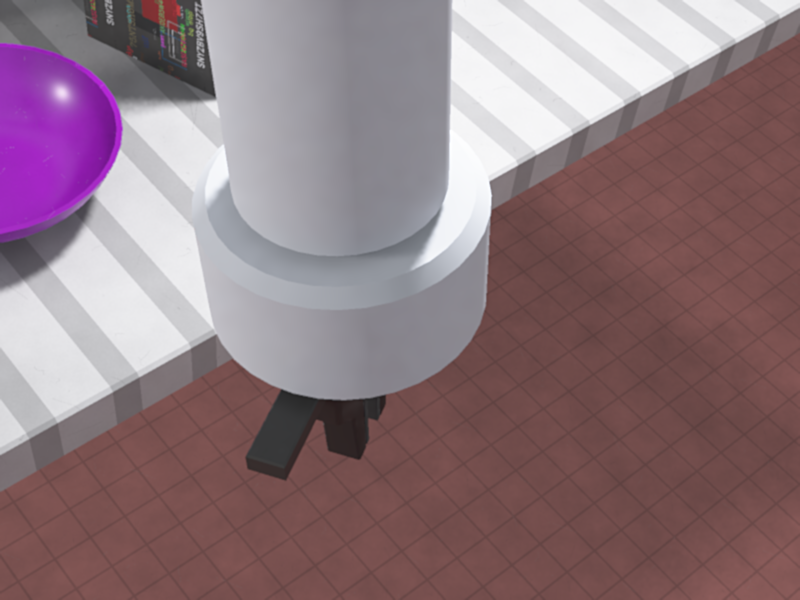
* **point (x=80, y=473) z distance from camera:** 1.47 meters.
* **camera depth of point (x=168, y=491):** 1.47 meters.
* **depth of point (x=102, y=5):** 0.69 meters.
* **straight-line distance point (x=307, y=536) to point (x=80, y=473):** 0.27 meters.
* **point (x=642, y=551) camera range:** 1.48 meters.
